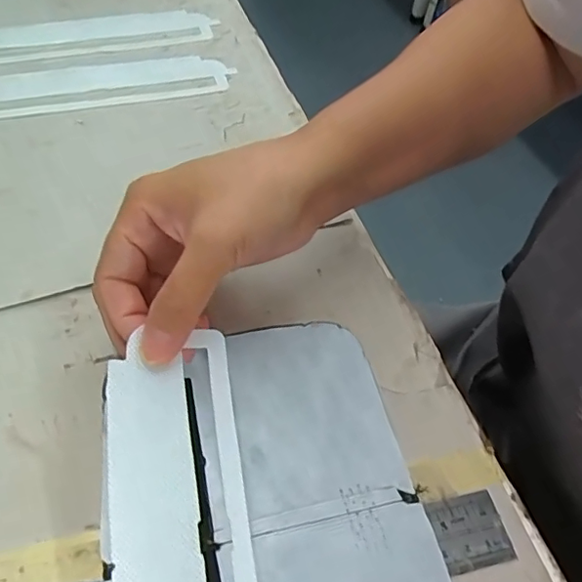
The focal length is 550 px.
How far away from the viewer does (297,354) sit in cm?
27.9

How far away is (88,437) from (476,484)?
17.5 cm

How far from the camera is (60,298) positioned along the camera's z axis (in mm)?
287

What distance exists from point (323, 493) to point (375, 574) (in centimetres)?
3.7

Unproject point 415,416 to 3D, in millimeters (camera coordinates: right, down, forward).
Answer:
(59, 60, 263)

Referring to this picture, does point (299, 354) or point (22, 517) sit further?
point (299, 354)

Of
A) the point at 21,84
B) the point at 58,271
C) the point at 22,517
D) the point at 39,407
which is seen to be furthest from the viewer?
the point at 21,84

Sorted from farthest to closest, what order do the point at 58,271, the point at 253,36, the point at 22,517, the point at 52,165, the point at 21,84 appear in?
1. the point at 253,36
2. the point at 21,84
3. the point at 52,165
4. the point at 58,271
5. the point at 22,517

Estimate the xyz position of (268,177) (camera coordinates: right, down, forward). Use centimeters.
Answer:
(-1.0, -4.8, 23.3)

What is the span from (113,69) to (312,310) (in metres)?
0.25

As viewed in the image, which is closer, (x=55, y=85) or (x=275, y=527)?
(x=275, y=527)

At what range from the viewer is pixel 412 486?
24.2 cm

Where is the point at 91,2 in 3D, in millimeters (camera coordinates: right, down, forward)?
(-173, -250, 471)

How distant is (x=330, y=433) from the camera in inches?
10.08

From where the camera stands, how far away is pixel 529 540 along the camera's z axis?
0.23 meters

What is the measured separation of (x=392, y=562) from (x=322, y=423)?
0.07 m

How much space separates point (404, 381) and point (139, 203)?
0.15 m

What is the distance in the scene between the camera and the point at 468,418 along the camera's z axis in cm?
26.4

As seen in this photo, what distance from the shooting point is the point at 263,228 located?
22.8cm

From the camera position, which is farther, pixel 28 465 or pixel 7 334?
pixel 7 334

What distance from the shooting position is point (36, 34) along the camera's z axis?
0.42 metres

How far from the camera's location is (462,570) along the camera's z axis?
0.23 meters

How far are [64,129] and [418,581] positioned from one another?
33.5 cm
